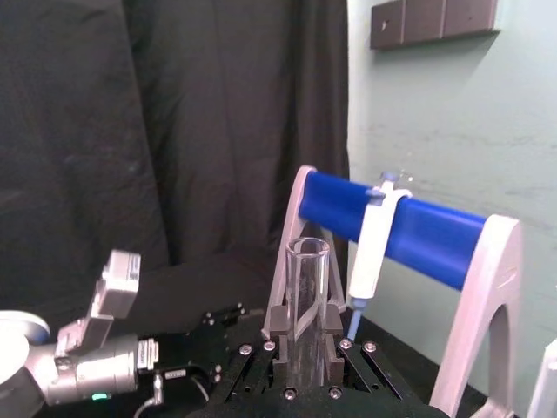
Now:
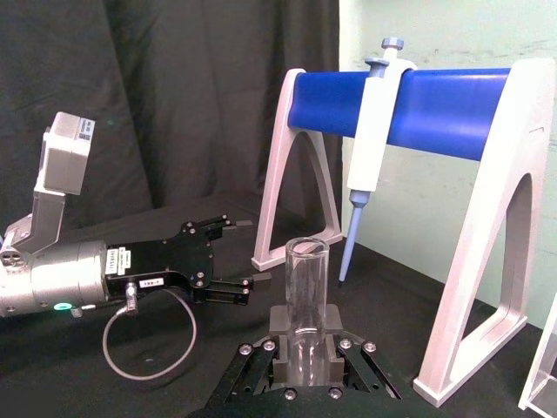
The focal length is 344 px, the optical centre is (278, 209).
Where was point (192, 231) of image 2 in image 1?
[211, 322]
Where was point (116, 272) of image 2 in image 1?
[146, 366]
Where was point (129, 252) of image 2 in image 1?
[157, 344]
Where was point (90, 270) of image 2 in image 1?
[124, 365]
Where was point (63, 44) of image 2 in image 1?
[101, 127]
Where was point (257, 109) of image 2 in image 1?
[270, 173]
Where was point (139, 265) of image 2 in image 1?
[166, 358]
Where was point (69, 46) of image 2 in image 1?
[106, 128]
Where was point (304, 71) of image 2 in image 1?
[314, 170]
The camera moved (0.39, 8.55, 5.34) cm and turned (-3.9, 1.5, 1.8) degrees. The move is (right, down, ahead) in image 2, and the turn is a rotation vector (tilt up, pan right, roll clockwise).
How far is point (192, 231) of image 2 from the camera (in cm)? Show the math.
Match in image 1: (211, 322)
Lens distortion: small
Corrected for the turn = (211, 322) rotated by (3.9, -1.5, -1.8) degrees = (206, 299)
Shift in y = 299 - 231 = 68 px
Pixels from centre = 299 - 209 = 90 px
Depth = (focal length * move down - pixels from centre * move ahead) / shift = (344 * 8.55 - 90 * 5.34) / 68 = (2941.2 - 480.6) / 68 = 2460.6 / 68 = 36.2 cm
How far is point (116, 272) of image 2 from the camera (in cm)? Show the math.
Match in image 1: (146, 366)
Lens distortion: small
Corrected for the turn = (146, 366) rotated by (3.9, -1.5, -1.8) degrees = (144, 344)
Shift in y = 344 - 272 = 72 px
Pixels from centre = 344 - 209 = 135 px
Depth = (focal length * move down - pixels from centre * move ahead) / shift = (344 * 8.55 - 135 * 5.34) / 72 = (2941.2 - 720.9) / 72 = 2220.3 / 72 = 30.8 cm
